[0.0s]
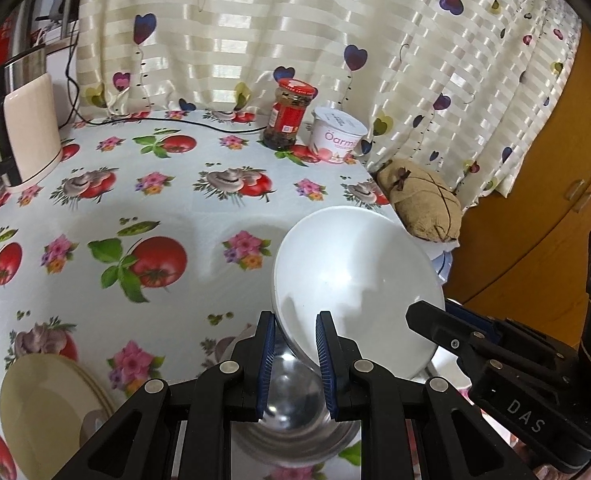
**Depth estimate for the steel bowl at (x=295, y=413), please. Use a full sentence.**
In camera coordinates, the steel bowl at (x=295, y=413) has a depth of 184 mm.

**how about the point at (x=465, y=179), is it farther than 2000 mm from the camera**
no

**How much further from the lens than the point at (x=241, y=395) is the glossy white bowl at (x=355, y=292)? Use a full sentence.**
Along the optical axis, the glossy white bowl at (x=355, y=292) lies beyond the point at (x=241, y=395) by 106 mm.

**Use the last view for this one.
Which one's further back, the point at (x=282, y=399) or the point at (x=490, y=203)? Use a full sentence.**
Comparing the point at (x=490, y=203) and the point at (x=282, y=399), the more distant object is the point at (x=490, y=203).

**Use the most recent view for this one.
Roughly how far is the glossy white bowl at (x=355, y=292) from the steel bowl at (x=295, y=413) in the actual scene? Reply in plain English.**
Straight-line distance, the glossy white bowl at (x=355, y=292) to the steel bowl at (x=295, y=413): 127 mm.

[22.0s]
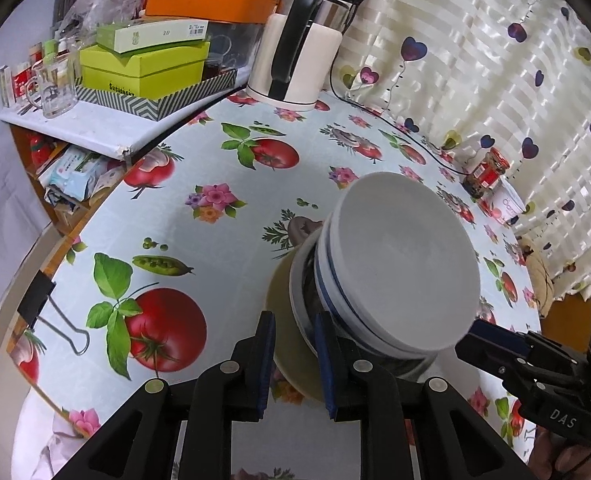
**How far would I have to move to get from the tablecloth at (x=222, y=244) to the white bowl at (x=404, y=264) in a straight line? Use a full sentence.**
The tablecloth at (x=222, y=244) and the white bowl at (x=404, y=264) are 153 mm apart.

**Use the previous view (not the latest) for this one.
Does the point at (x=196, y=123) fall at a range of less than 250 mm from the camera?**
no

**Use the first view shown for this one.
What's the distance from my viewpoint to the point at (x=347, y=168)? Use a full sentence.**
The image puts the point at (x=347, y=168) at a depth of 490 mm.

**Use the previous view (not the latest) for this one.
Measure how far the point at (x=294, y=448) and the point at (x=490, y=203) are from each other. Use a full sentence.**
Going straight from the point at (x=294, y=448) to the point at (x=490, y=203) covers 1011 mm.

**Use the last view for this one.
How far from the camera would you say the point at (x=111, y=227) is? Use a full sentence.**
Judging by eye, the point at (x=111, y=227) is 188 mm from the camera.

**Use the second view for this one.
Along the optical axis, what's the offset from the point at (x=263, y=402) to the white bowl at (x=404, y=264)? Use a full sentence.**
Depth-wise, the white bowl at (x=404, y=264) exceeds the point at (x=263, y=402) by 65 mm.

